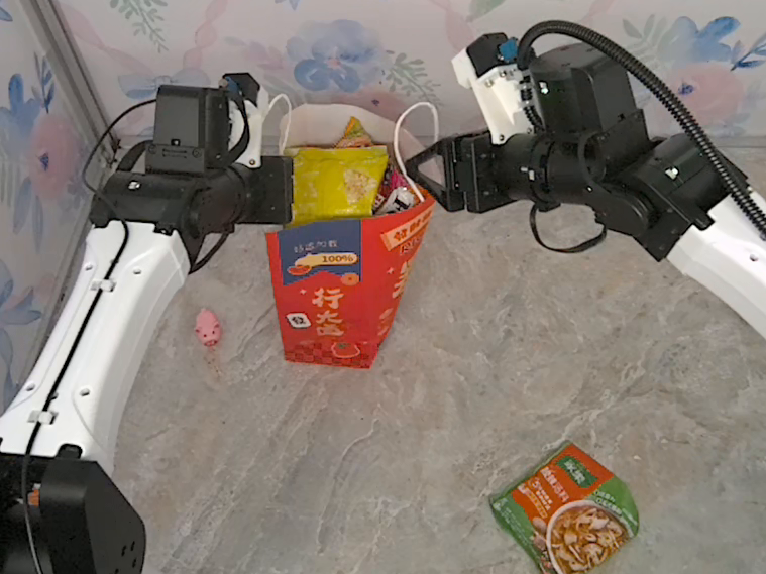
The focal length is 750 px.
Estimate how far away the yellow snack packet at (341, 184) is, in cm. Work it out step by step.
Real span ~ 8.8 cm
Edges: (341, 146), (341, 221)
Apparent span = 221 - 146 = 75 px
Depth = focal length * real span / apparent span = 750 * 8.8 / 75 = 88.0 cm
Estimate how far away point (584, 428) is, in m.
0.929
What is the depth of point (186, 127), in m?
0.614
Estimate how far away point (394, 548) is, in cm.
83.6
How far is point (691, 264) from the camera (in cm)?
52.6
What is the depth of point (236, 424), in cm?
92.9
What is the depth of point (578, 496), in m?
0.871
